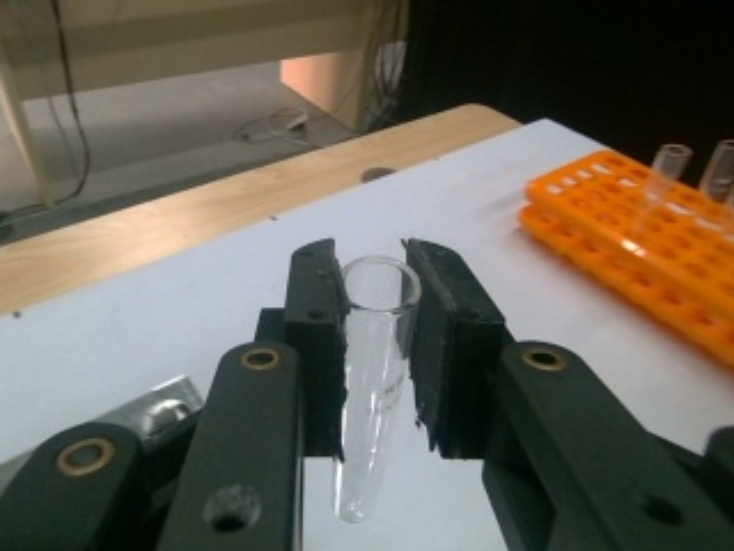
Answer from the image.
(1) does the spot at pixel (439, 407) sit closer to the lens than the spot at pixel (24, 290) does
Return a boolean.
Solution: true
(2) The spot at pixel (427, 150) is how far from the camera? Roughly is fine.
Solution: The spot at pixel (427, 150) sits about 58 centimeters away.
(3) For this image, determine the depth of the spot at pixel (42, 352). Roughly is fine.
Solution: Its depth is about 28 centimeters.
(4) Does the spot at pixel (457, 177) lie beyond 40 centimeters of the camera? Return a boolean.
Solution: true
(5) What's the distance from my viewpoint to the spot at pixel (239, 44)? Roughly is fine.
Solution: It's 152 centimeters away.
